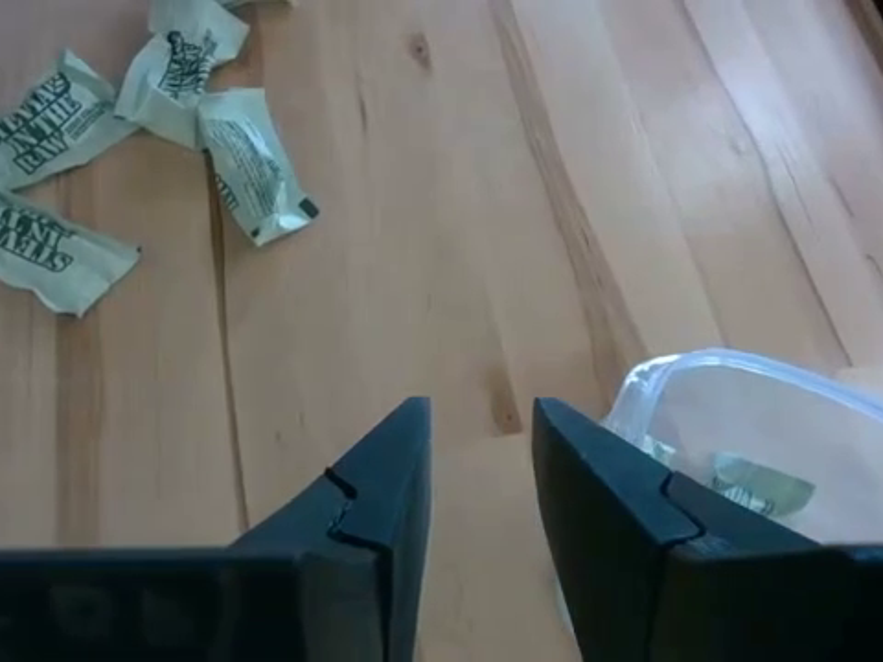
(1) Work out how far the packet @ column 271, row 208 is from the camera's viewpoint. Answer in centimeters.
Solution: About 18.7 cm
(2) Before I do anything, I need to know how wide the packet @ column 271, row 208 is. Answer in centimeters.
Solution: About 2.4 cm
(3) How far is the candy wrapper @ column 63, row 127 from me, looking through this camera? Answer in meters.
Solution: About 0.178 m
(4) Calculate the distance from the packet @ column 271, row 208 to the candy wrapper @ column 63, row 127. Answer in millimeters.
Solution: About 65 mm
